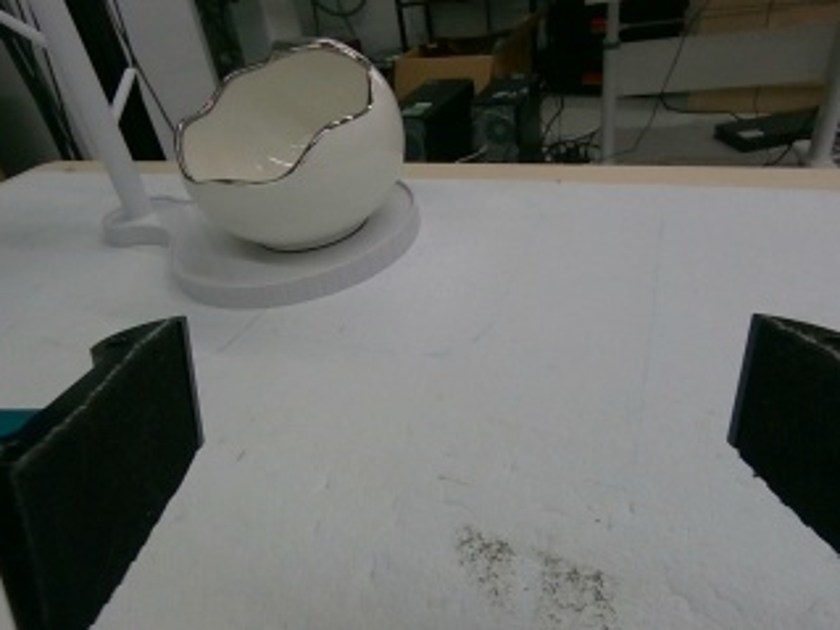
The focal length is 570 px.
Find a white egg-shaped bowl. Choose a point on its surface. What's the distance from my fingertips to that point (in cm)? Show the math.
Where the fingertips would meet: at (448, 359), depth ~ 11.2 cm
White egg-shaped bowl: at (314, 154), depth ~ 28.9 cm
Ahead = object depth - fingertip depth = 28.9 - 11.2 = 17.7 cm
Right of the fingertips ~ -5.3 cm
Down from the fingertips ~ -9.1 cm
Distance = sqrt(ahead**2 + right**2 + down**2) = sqrt(17.7**2 + (-5.3)**2 + (-9.1)**2) = 20.6 cm
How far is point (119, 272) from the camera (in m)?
0.395
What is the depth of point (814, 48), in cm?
142.0
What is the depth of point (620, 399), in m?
0.229
